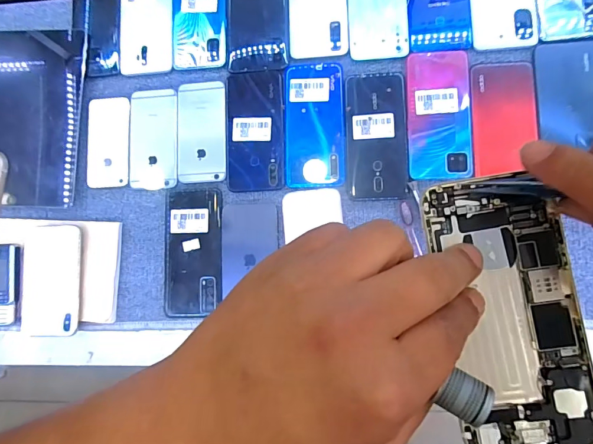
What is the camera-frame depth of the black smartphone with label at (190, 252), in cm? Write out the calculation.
Edges: (194, 188), (193, 317)
True size across the line of sight ≈ 16.6 cm
Apparent size = √((194 - 193)² + (317 - 188)²) = 129 px
Focal length ≈ 390 px
Distance = focal length × true size / apparent size = 390 × 16.6 / 129 = 50.2 cm
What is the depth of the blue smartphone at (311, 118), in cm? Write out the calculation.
Edges: (314, 63), (314, 187)
True size across the line of sight ≈ 15.9 cm
Apparent size = 187 - 63 = 124 px
Distance = focal length × true size / apparent size = 390 × 15.9 / 124 = 50.0 cm
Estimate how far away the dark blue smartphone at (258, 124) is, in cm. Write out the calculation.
Edges: (255, 71), (255, 191)
True size across the line of sight ≈ 15.7 cm
Apparent size = 191 - 71 = 120 px
Distance = focal length × true size / apparent size = 390 × 15.7 / 120 = 51.0 cm
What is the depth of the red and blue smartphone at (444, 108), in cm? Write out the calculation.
Edges: (437, 51), (441, 179)
True size across the line of sight ≈ 15.7 cm
Apparent size = √((441 - 437)² + (179 - 51)²) = 128 px
Distance = focal length × true size / apparent size = 390 × 15.7 / 128 = 47.8 cm
